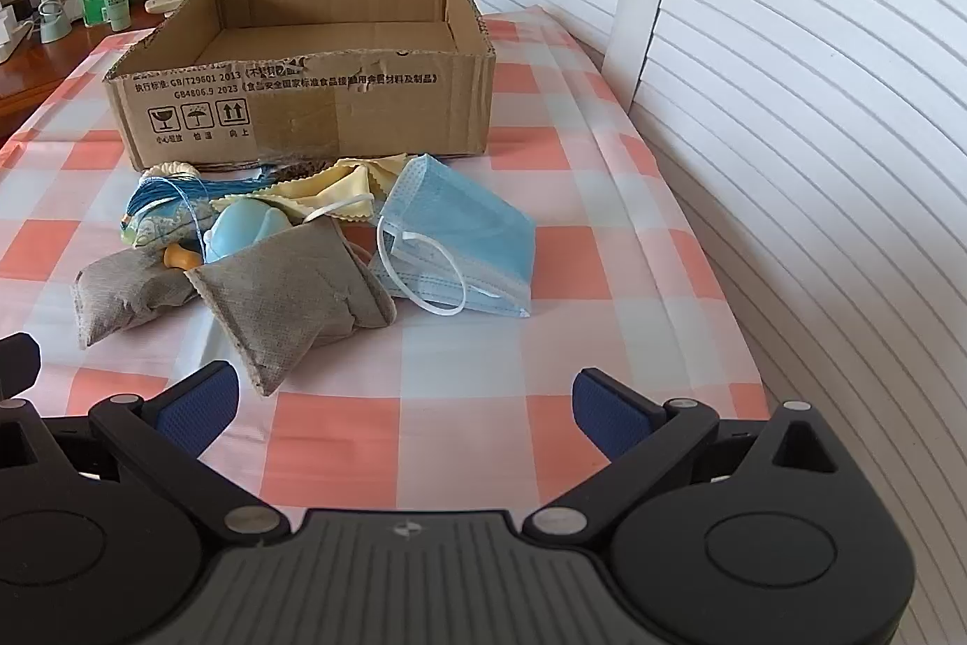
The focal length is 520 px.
length (the light blue plush toy at (244, 221)): 0.04 m
the light blue plush toy at (244, 221) distance to camera: 0.24 m
line length the yellow cloth at (349, 177) to the light blue plush toy at (244, 221): 0.06 m
front-most of the yellow cloth at (349, 177), the blue mask at (453, 244): The blue mask
